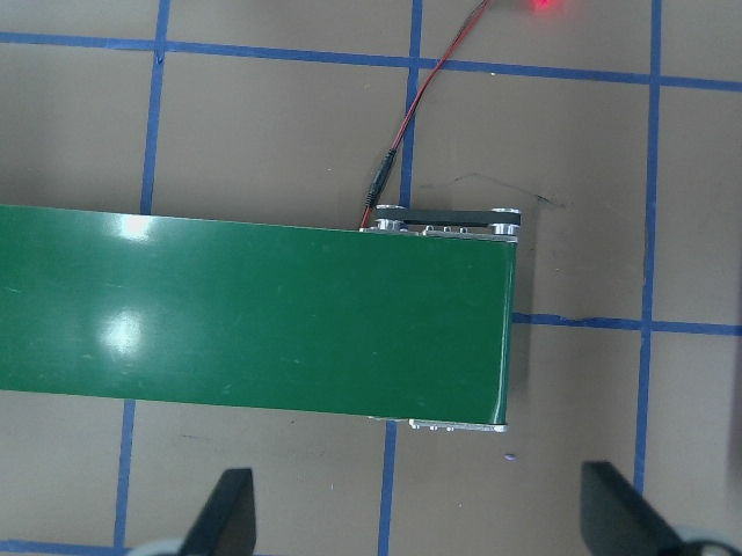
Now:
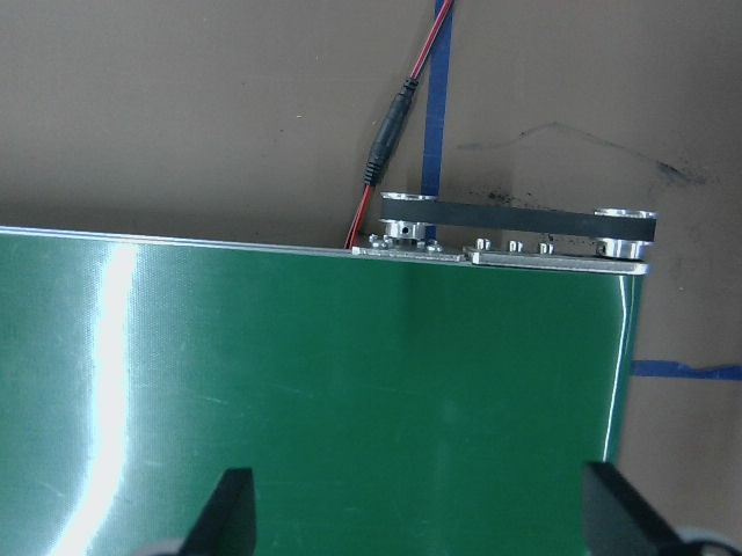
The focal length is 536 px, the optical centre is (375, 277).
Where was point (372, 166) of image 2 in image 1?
[370, 195]
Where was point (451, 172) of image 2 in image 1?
[416, 200]
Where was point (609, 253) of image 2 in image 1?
[497, 232]
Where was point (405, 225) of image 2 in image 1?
[389, 222]
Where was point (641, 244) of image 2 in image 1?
[513, 226]
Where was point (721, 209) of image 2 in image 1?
[576, 222]
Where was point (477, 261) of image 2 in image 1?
[424, 234]
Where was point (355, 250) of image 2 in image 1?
[361, 229]
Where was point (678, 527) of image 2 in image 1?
[571, 428]
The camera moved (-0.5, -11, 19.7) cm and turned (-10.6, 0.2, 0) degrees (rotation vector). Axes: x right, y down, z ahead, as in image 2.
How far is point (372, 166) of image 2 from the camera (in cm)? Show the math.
In image 1: (370, 195)
Lens distortion: small
Without the rotation = (370, 195) rotated by (10.6, -0.2, 0) degrees = (368, 89)
Shift in y = 89 − 166 = -77 px
Pixels from centre = 89 − 277 = -188 px
Depth = (focal length × move down − pixels from centre × move ahead) ÷ shift = (536 × (-11) − (-188) × 19.7) ÷ (-77) = (-5896 − (-3703.6)) ÷ (-77) = -2192.4 ÷ (-77) = 28.5 cm
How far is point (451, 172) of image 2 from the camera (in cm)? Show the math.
In image 1: (416, 200)
Lens distortion: small
Without the rotation = (416, 200) rotated by (10.6, -0.2, 0) degrees = (416, 95)
Shift in y = 95 − 172 = -77 px
Pixels from centre = 95 − 277 = -182 px
Depth = (focal length × move down − pixels from centre × move ahead) ÷ shift = (536 × (-11) − (-182) × 19.7) ÷ (-77) = (-5896 − (-3585.4)) ÷ (-77) = -2310.6 ÷ (-77) = 30.0 cm
